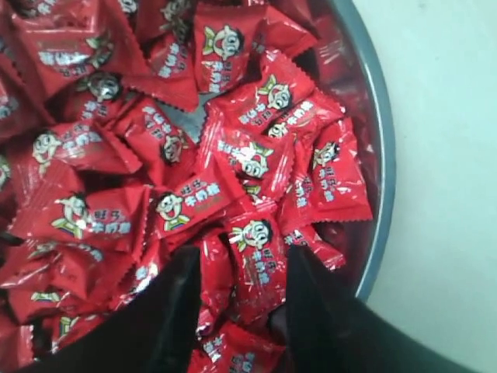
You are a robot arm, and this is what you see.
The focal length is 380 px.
Before approaching the red candy near (x=225, y=29), how far must I move horizontally and vertically to be lined up? Answer in cm.
Answer: 0.7 centimeters left, 7.1 centimeters up
Estimate how much forward motion is left before the fingertips draw level with the red candy near (x=225, y=29). Answer in cm.
Answer: approx. 5.2 centimeters
